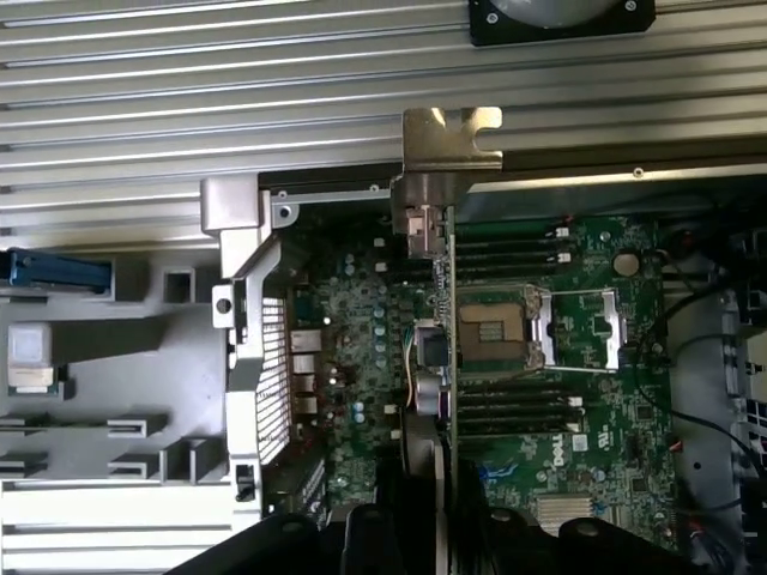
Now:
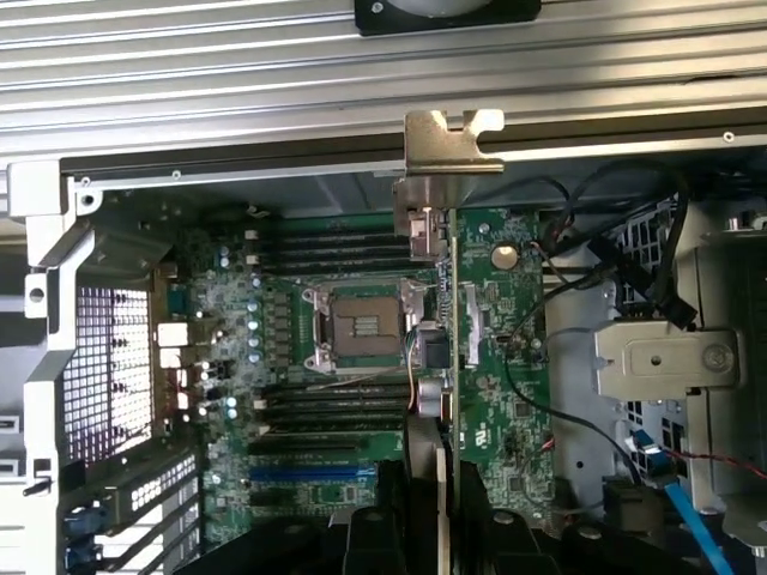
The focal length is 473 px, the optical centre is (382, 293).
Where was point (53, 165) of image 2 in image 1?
[252, 180]
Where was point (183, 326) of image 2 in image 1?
[317, 332]
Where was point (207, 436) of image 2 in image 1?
[332, 440]
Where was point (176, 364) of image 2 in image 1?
[309, 370]
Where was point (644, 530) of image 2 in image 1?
out of view
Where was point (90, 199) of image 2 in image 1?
[285, 212]
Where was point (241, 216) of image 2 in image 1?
[366, 224]
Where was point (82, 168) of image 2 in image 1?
[277, 182]
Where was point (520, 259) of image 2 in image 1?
[641, 266]
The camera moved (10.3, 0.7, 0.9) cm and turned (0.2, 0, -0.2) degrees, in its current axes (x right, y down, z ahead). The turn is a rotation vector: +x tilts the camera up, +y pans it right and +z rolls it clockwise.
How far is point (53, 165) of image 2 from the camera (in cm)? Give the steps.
Same point in image 1: (252, 180)
Lens distortion: small
With the camera's turn undone = (252, 180) rotated by (-0.2, 0, 0.2) degrees = (252, 181)
Shift in x = 252 - 53 = 199 px
Pixels from centre = 252 - 382 = -130 px
Depth = (focal length · move right - pixels from centre · move ahead) / shift = (473 · 10.3 - (-130) · 0.9) / 199 = (4871.9 - (-117)) / 199 = 4988.9 / 199 = 25.1 cm
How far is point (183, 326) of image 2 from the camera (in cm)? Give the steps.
Same point in image 1: (317, 332)
Lens distortion: small
With the camera's turn undone = (317, 332) rotated by (-0.2, 0, 0.2) degrees = (317, 333)
Shift in x = 317 - 183 = 134 px
Pixels from centre = 317 - 382 = -65 px
Depth = (focal length · move right - pixels from centre · move ahead) / shift = (473 · 10.3 - (-65) · 0.9) / 134 = (4871.9 - (-58.5)) / 134 = 4930.4 / 134 = 36.8 cm
